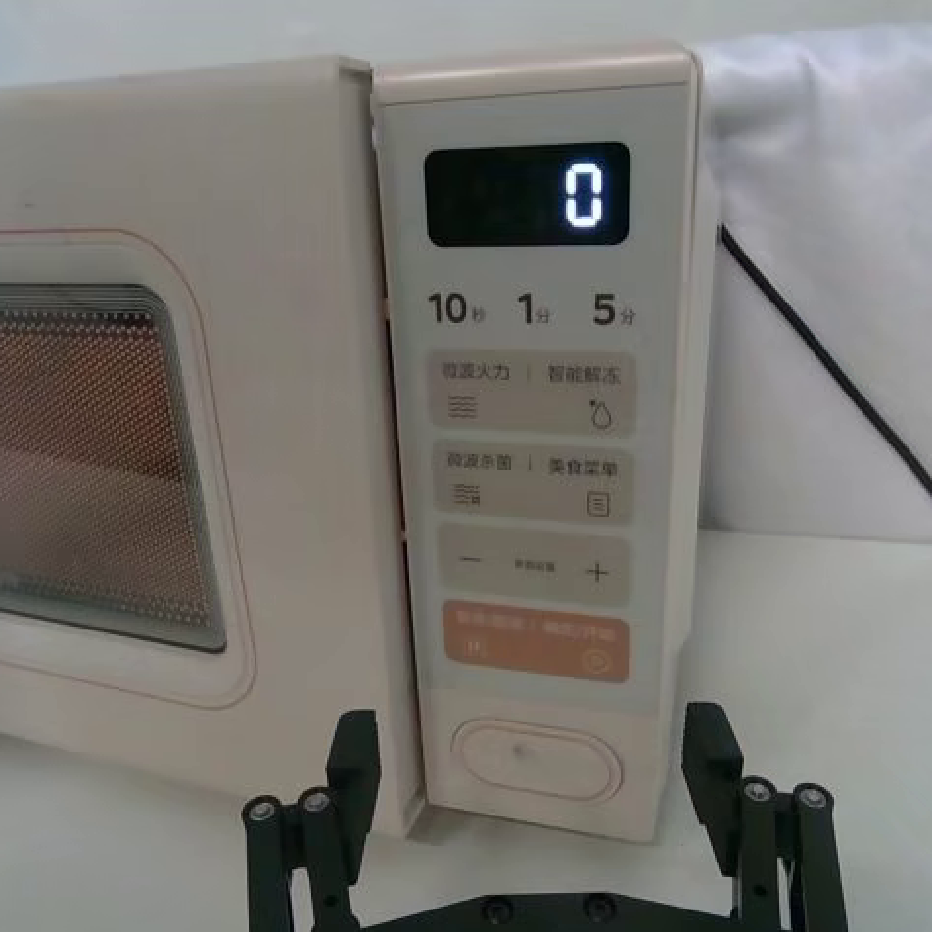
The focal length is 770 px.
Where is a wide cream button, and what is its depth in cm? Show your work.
Pixel: (545, 770)
Edge pixels: (454, 746), (620, 773)
Span in pixels = sqrt((620 - 454)^2 + (773 - 746)^2) = 168 px
Real span ≈ 5.6 cm
Depth = focal length * real span / span in pixels = 770 * 5.6 / 168 = 25.7 cm
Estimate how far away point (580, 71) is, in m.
0.180
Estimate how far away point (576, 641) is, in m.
0.234
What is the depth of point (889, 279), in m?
0.438
